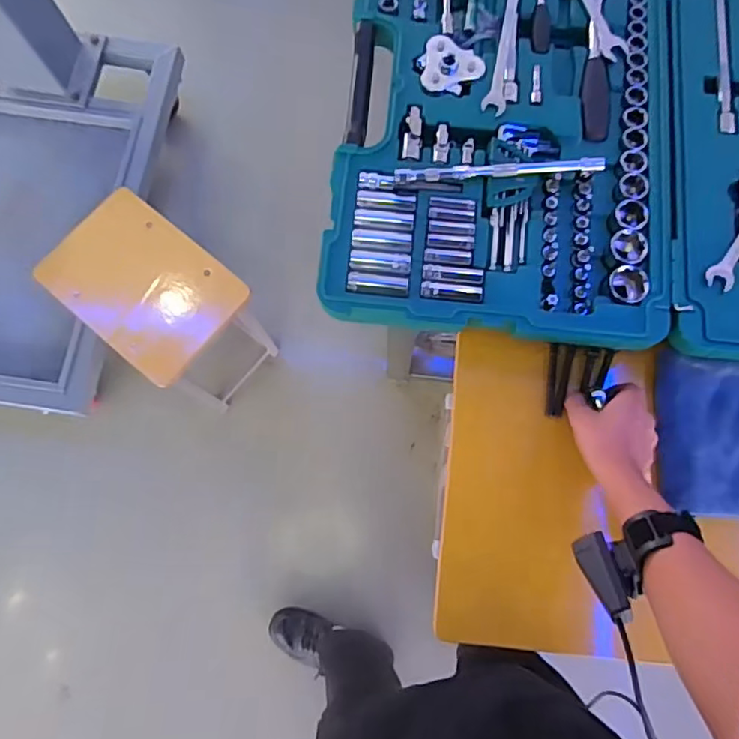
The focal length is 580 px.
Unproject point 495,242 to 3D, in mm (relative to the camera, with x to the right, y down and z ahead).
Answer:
(139, -139, 627)

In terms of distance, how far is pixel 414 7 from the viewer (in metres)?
0.69

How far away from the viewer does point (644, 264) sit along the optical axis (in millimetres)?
610

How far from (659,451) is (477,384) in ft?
0.70

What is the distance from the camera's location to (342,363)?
1435mm

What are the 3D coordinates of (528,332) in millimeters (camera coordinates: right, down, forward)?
(172, -40, 617)

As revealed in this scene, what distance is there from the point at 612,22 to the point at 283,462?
44.13 inches

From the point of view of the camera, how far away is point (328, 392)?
144.5 centimetres

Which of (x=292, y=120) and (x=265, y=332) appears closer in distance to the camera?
(x=265, y=332)

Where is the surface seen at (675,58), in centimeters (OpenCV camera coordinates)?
(36.0, -36.5, 66.1)

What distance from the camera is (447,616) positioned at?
616 mm

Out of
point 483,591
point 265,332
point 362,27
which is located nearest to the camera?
point 483,591

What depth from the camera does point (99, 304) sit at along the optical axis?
107.0 centimetres

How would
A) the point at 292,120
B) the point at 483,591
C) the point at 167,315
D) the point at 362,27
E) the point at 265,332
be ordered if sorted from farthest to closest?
the point at 292,120, the point at 265,332, the point at 167,315, the point at 362,27, the point at 483,591

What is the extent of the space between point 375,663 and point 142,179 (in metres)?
1.15

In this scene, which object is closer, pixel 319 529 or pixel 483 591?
pixel 483 591

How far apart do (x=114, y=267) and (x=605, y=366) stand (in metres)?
0.87

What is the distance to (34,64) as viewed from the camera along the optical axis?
132.3 centimetres

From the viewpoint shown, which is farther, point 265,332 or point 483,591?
point 265,332

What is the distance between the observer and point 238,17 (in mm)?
2307

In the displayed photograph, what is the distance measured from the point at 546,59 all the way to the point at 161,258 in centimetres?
72.5

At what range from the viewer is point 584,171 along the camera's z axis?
2.022 feet

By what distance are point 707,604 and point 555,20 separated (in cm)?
64.6
